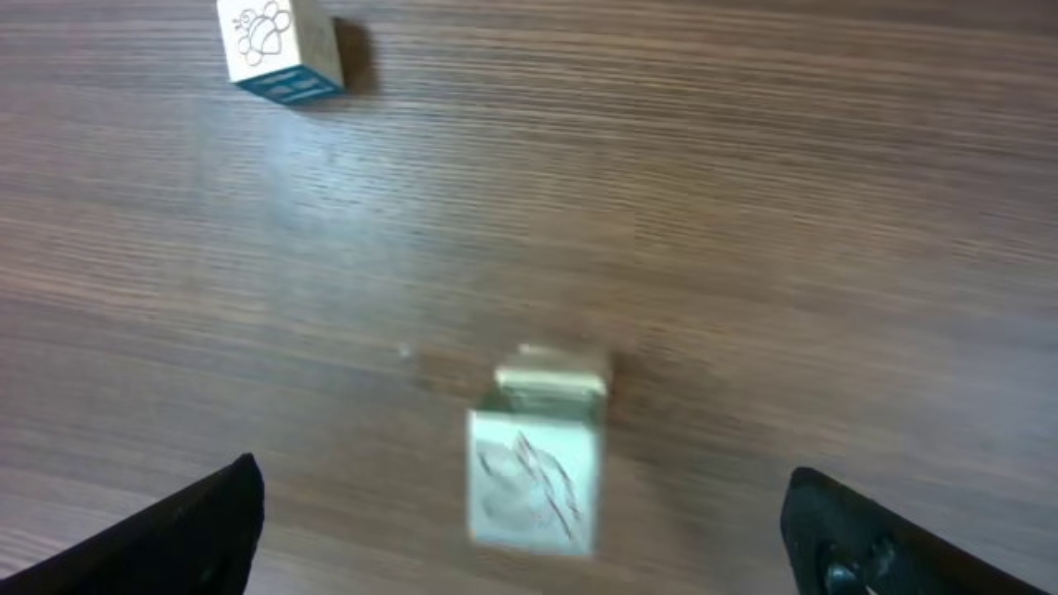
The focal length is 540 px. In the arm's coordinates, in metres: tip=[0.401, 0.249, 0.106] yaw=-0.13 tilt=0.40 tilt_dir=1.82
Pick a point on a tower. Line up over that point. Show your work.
Tower: pixel (529, 471)
Going straight down, the gripper lands at: (541, 445)
Offset right in the image ≈ -0.003 m
Offset up in the image ≈ -0.006 m
Image right, in the arm's axes = (cos(yaw), sin(yaw)) = (cos(-0.13), sin(-0.13)) = (0.992, -0.130)
Image up, in the arm's axes = (-sin(yaw), cos(yaw)) = (0.130, 0.992)
Move = offset right × image right + offset up × image up = -0.003 × (0.992, -0.130) + (-0.006) × (0.130, 0.992) = (-0.004, -0.006) m
Goal = tip + move = (0.401, 0.249) + (-0.004, -0.006) = (0.397, 0.243) m
Distance to move = √((-0.004)² + (-0.006)²) = 0.007 m
Lined up before moving (within 0.02 m)? 0.007 < 0.02, so yes
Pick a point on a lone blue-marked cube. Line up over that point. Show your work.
Lone blue-marked cube: pixel (283, 48)
Going straight down, the gripper lands at: (541, 445)
Offset right in the image ≈ -0.101 m
Offset up in the image ≈ 0.117 m
Image right, in the arm's axes = (cos(yaw), sin(yaw)) = (cos(-0.13), sin(-0.13)) = (0.992, -0.130)
Image up, in the arm's axes = (-sin(yaw), cos(yaw)) = (0.130, 0.992)
Move = offset right × image right + offset up × image up = -0.101 × (0.992, -0.130) + 0.117 × (0.130, 0.992) = (-0.085, 0.129) m
Goal = tip + move = (0.401, 0.249) + (-0.085, 0.129) = (0.316, 0.378) m
Distance to move = √((-0.085)² + 0.129²) = 0.154 m
Lined up before moving (within 0.02 m)? 0.154 ≥ 0.02, so no
